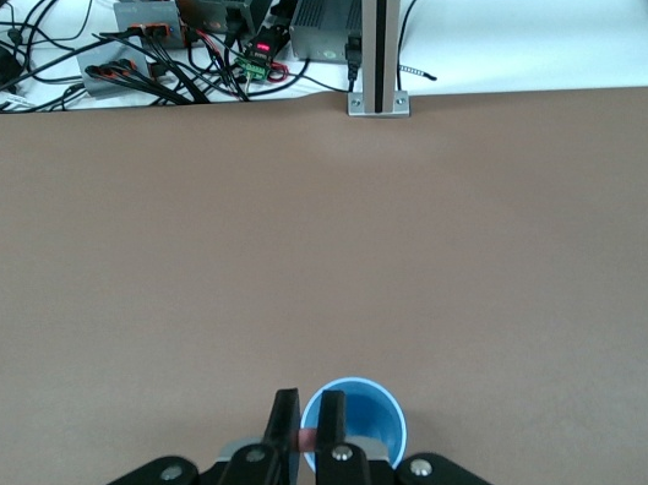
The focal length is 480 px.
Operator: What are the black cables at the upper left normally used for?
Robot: Carrying electrical power or data
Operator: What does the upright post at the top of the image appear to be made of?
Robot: It appears to be made of metal.
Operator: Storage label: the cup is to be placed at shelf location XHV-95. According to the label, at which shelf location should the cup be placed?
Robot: The cup should be placed at shelf location XHV-95.
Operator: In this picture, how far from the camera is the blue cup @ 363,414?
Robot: roughly 38.8 cm
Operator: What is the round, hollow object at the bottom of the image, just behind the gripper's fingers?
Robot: It is a blue cup.
